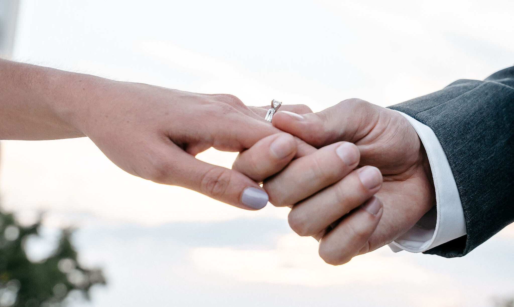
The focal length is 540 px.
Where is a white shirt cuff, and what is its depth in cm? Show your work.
Location: (445, 201)
Edge pixels: (433, 132), (433, 247)
Apparent span = 247 − 132 = 115 px
Physical span ≈ 6.4 cm
Depth = focal length × physical span / apparent span = 540 × 6.4 / 115 = 30.1 cm
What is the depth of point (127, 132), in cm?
24.7
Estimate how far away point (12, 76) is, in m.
0.285
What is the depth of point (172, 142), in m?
0.250
